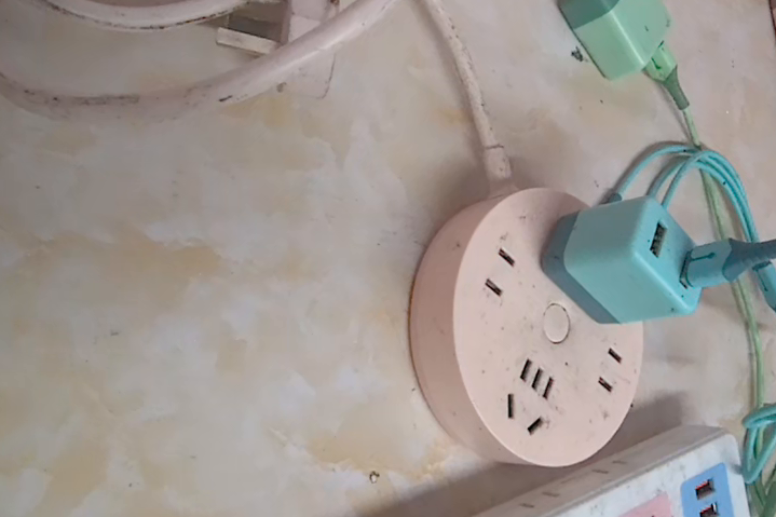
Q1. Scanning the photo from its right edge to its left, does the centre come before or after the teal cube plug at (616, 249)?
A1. After

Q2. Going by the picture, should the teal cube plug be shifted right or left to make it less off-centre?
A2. Left

